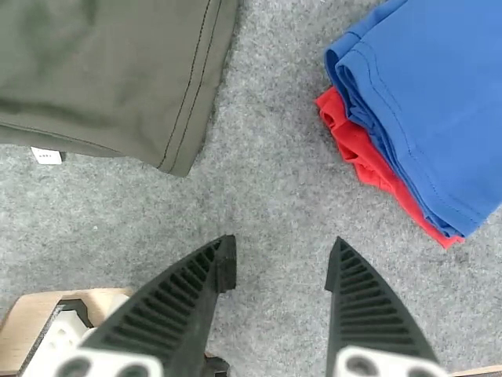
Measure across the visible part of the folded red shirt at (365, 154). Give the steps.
Physical size ≈ 13.9 cm
Endpoints: (317, 98), (444, 248)
Size in pixels = √((444 − 317)² + (248 − 98)²) = 197 px
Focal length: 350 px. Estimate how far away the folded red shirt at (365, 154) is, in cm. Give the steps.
Depth = focal length × physical size ÷ size in pixels = 350 × 13.9 ÷ 197 = 24.7 cm
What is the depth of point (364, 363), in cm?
7.3
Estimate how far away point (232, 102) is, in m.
0.234
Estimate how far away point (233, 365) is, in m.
0.253
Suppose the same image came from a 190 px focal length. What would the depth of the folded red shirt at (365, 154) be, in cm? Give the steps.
Depth = focal length × physical size ÷ size in pixels = 190 × 13.9 ÷ 197 = 13.4 cm
